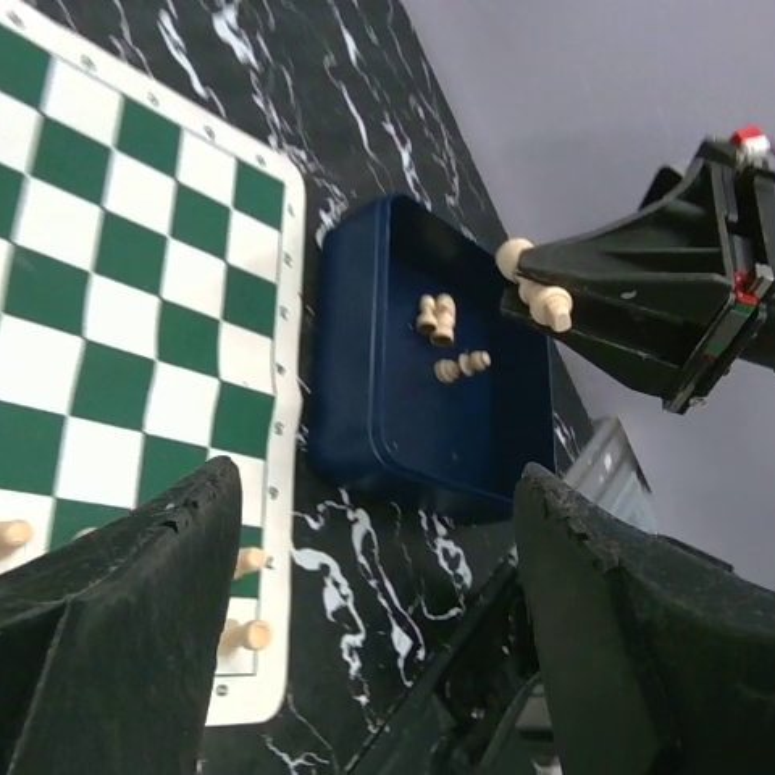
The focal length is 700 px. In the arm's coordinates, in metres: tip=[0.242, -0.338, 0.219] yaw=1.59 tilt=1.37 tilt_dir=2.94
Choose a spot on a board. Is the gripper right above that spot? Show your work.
Board: pixel (12, 233)
Spot straight below the gripper: (4, 571)
Error right in the picture ≈ -0.028 m
Error up in the picture ≈ 0.146 m
Picture right, in the arm's axes = (cos(yaw), sin(yaw)) = (cos(1.59), sin(1.59)) = (-0.019, 1.000)
Picture up, in the arm's axes = (-sin(yaw), cos(yaw)) = (-1.000, -0.019)
Move = error right × picture right + error up × picture up = -0.028 × (-0.019, 1.000) + 0.146 × (-1.000, -0.019) = (-0.145, -0.031) m
Goal = tip + move = (0.242, -0.338) + (-0.145, -0.031) = (0.097, -0.369) m
Length of the move = √((-0.145)² + (-0.031)²) = 0.148 m
Lined up (within 0.02 m)? 0.148 ≥ 0.02, so no
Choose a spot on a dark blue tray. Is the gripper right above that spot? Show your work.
Dark blue tray: pixel (420, 443)
Spot straight below the gripper: (4, 571)
Error right in the picture ≈ 0.251 m
Error up in the picture ≈ 0.115 m
Picture right, in the arm's axes = (cos(yaw), sin(yaw)) = (cos(1.59), sin(1.59)) = (-0.019, 1.000)
Picture up, in the arm's axes = (-sin(yaw), cos(yaw)) = (-1.000, -0.019)
Move = error right × picture right + error up × picture up = 0.251 × (-0.019, 1.000) + 0.115 × (-1.000, -0.019) = (-0.120, 0.249) m
Goal = tip + move = (0.242, -0.338) + (-0.120, 0.249) = (0.122, -0.089) m
Length of the move = √((-0.120)² + 0.249²) = 0.276 m
Lined up (within 0.02 m)? 0.276 ≥ 0.02, so no
